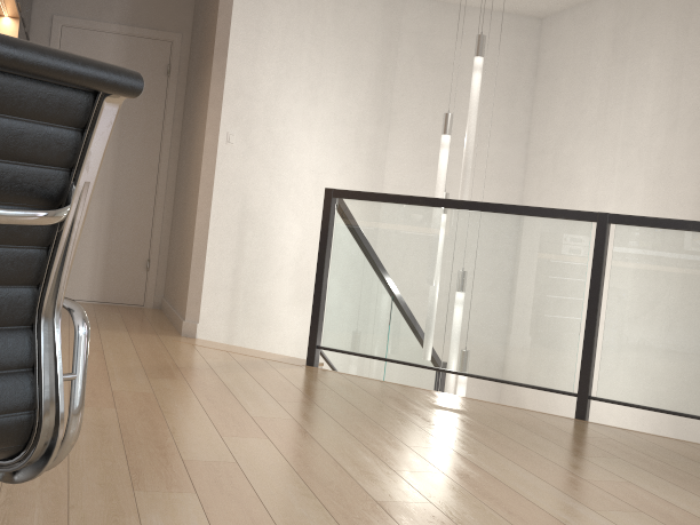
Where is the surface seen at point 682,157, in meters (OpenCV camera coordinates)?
(2.08, -0.66, 6.42)

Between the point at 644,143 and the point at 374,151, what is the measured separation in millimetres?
2145

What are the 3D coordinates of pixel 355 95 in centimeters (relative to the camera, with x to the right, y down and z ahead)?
(4, -127, 768)

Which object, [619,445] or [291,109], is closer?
[619,445]

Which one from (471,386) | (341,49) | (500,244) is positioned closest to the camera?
(500,244)

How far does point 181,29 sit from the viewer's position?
773cm

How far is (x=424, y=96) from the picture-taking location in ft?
27.2

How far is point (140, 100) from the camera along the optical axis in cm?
768

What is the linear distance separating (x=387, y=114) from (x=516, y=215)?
322 cm

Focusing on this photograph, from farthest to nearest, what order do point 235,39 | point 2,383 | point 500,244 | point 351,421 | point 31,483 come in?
point 235,39
point 500,244
point 351,421
point 31,483
point 2,383

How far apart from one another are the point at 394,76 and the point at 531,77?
47.7 inches

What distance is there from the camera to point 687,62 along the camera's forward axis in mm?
6448

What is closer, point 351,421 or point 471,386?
point 351,421

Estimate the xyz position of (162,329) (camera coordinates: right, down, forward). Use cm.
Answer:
(-121, 44, 655)

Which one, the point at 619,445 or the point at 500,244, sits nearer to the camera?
the point at 619,445

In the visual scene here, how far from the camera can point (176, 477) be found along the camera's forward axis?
3061mm

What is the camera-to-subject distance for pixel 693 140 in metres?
6.32

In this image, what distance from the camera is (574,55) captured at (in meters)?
7.91

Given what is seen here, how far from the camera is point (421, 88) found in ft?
27.2

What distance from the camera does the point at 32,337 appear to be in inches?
55.5

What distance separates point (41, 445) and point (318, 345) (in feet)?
14.0

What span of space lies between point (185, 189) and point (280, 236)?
750mm

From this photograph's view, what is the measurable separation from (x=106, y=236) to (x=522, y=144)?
350 centimetres
